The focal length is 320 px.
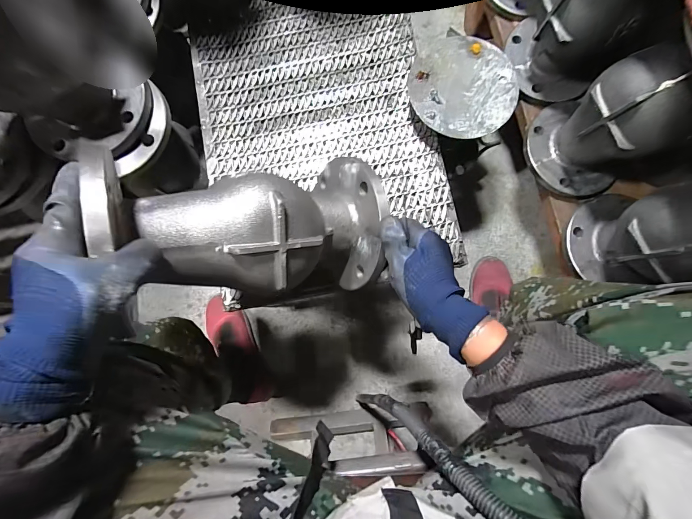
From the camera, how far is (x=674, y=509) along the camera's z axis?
175mm

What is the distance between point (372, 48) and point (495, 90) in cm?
22.1

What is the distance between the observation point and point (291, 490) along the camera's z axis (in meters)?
0.338

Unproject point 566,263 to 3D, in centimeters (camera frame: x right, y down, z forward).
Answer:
(38.8, 0.7, 56.1)

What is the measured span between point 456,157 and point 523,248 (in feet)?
0.832

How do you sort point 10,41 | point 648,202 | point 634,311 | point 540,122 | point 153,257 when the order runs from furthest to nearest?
point 540,122 → point 648,202 → point 10,41 → point 634,311 → point 153,257

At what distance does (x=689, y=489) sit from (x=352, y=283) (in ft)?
1.041

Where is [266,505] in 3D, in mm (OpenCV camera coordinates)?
(-78, 242, 313)

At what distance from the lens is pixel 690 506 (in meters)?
0.173

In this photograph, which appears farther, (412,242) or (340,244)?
(340,244)

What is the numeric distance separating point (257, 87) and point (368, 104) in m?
0.194

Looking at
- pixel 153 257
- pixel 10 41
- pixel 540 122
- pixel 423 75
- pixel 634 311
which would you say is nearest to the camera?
pixel 153 257

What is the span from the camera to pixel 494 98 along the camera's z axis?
0.487 metres

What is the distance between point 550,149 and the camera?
1.813ft

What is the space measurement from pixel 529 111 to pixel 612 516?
0.603 metres

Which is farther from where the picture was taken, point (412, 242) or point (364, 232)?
point (364, 232)

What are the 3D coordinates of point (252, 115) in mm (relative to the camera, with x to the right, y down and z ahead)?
(-160, -247, 547)

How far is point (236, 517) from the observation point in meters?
0.290

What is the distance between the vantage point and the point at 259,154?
1.764 ft

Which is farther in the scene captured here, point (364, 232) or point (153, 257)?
point (364, 232)

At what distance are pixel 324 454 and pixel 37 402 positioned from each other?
303 millimetres

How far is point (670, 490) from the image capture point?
0.180 meters

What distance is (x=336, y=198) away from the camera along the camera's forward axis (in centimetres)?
40.2
